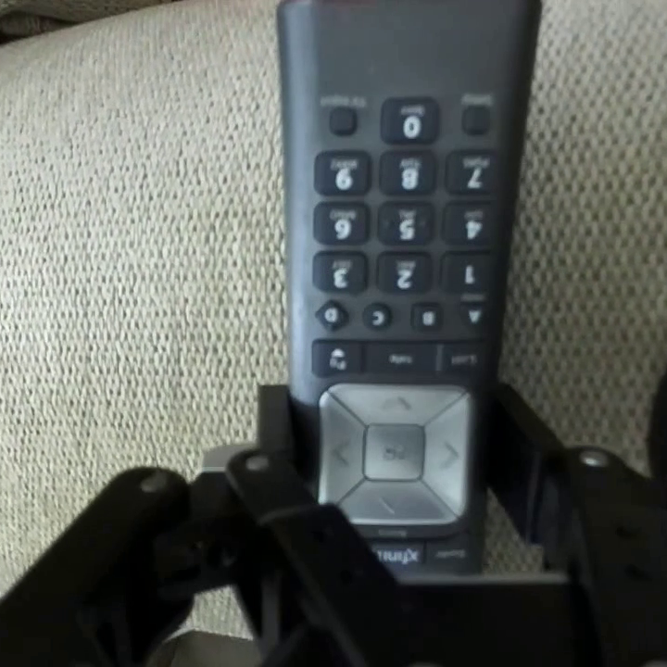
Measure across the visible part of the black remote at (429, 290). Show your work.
Physical size ≈ 4.4 cm
Edge pixels: (289, 290), (505, 290)
Apparent size = 505 − 289 = 216 px
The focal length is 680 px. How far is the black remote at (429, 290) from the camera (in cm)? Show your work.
Distance = focal length × physical size / apparent size = 680 × 4.4 / 216 = 13.9 cm
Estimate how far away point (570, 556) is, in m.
0.105
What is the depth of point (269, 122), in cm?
20.5
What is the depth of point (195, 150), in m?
0.212
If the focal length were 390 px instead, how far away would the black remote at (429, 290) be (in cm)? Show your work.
Distance = focal length × physical size / apparent size = 390 × 4.4 / 216 = 7.9 cm
